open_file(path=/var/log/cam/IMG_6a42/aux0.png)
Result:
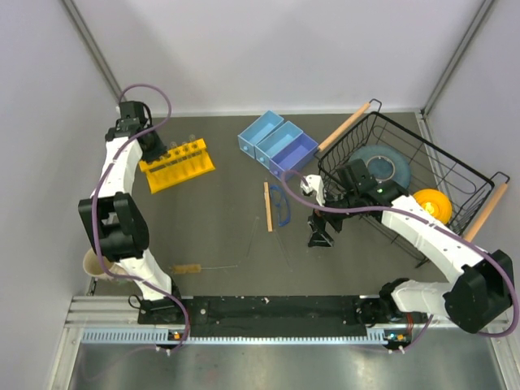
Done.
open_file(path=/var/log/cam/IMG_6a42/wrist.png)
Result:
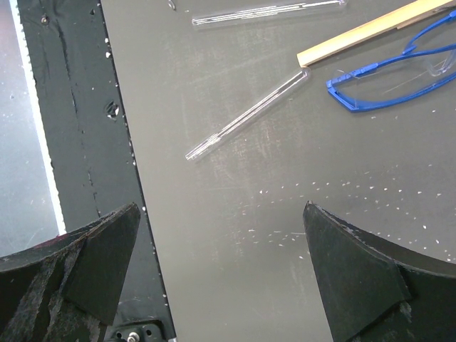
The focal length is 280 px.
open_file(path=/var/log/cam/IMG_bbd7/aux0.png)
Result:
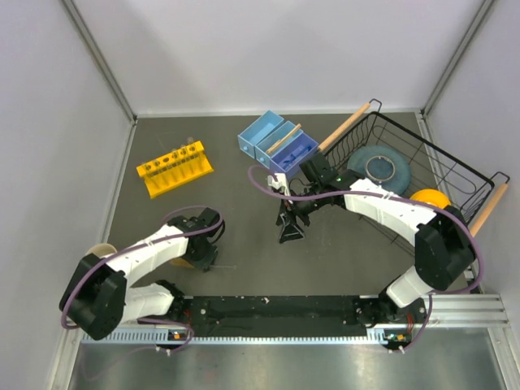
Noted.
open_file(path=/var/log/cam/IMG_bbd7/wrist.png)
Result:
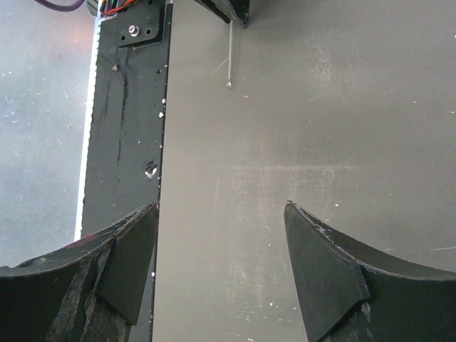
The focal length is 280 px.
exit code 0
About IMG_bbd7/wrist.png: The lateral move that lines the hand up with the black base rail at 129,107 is 12.1 cm to the left.
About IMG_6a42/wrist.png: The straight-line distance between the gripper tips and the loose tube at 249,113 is 15.9 cm.
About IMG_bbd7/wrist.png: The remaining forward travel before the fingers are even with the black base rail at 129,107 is 21.1 cm.
